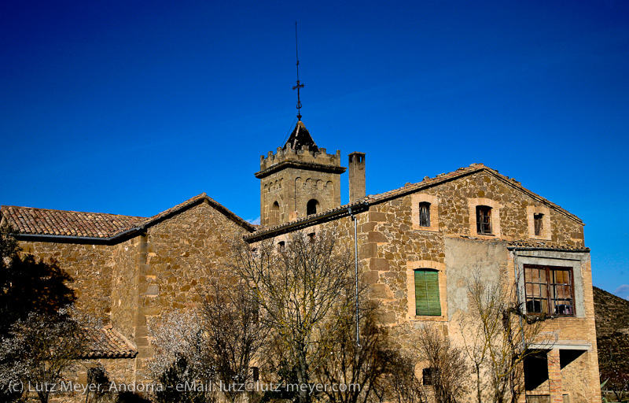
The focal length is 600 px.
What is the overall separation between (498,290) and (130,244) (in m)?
14.2

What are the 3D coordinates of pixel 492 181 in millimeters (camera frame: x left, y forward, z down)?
(-6940, 23328, -781)

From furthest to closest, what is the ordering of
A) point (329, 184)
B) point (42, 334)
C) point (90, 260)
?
1. point (329, 184)
2. point (90, 260)
3. point (42, 334)

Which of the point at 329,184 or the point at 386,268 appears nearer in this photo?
the point at 386,268

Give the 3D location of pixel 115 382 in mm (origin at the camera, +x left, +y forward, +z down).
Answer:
(7169, 21531, 6519)

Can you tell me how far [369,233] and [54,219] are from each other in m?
13.4

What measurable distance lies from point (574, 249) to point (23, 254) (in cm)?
2092

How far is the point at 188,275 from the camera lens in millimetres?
24047

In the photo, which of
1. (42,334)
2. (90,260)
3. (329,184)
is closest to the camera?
(42,334)

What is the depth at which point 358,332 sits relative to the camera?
64.3 feet

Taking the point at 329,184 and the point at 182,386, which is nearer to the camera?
the point at 182,386

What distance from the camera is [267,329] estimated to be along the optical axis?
19938 mm

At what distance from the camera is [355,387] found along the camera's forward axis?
19438mm

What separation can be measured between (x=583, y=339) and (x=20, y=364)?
1953cm

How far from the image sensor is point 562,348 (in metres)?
21.7

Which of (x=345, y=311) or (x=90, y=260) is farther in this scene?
(x=90, y=260)

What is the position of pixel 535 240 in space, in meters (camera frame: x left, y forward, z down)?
(-8.82, 23.86, 1.55)

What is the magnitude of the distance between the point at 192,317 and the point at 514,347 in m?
12.0

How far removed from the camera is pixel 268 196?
37062mm

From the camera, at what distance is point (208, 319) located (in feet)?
63.9

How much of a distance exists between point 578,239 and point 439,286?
7792 millimetres

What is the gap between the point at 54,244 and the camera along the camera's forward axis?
23453 millimetres

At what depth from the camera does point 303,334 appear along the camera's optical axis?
58.0ft
